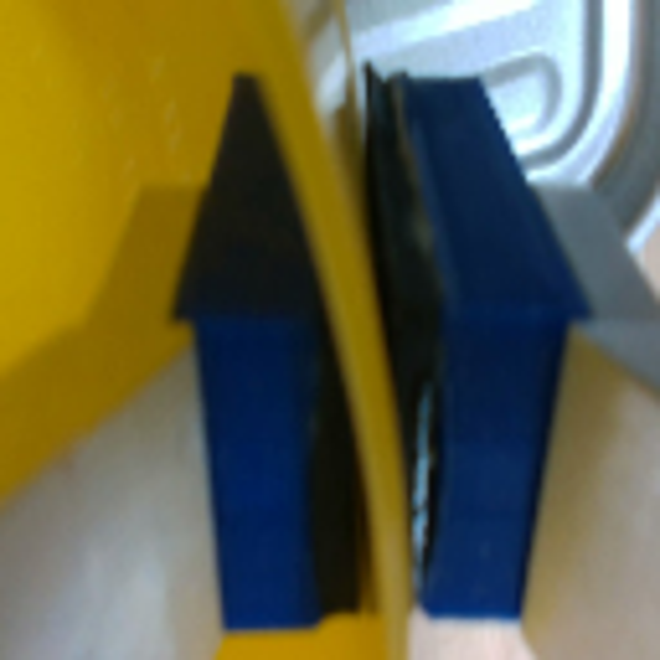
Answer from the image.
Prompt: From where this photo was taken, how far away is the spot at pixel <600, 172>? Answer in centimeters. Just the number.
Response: 14.1

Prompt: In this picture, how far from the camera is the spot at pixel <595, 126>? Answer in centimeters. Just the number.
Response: 13.7

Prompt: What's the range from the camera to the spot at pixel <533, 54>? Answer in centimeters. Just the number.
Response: 13.3

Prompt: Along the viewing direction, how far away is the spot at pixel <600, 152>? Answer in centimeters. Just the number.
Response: 13.9

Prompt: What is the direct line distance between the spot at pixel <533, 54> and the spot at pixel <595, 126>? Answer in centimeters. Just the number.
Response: 1.8

